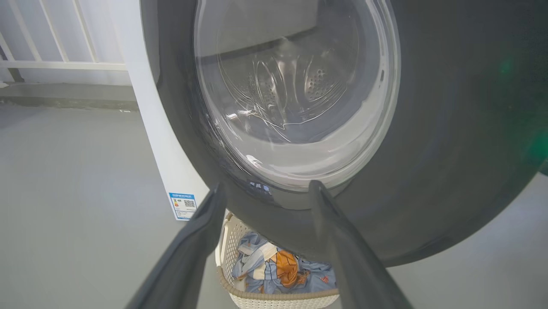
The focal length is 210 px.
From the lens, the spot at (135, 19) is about 30.8 centimeters away.
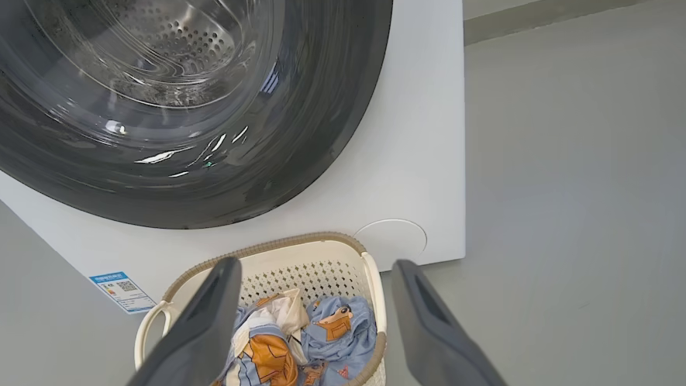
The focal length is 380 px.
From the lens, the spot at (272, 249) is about 49.6 centimeters away.
